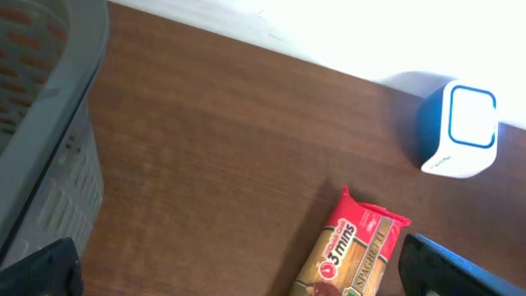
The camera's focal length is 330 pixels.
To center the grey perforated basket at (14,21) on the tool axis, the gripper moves 0.160 m left and 0.047 m up.
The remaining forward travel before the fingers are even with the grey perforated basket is 0.169 m.
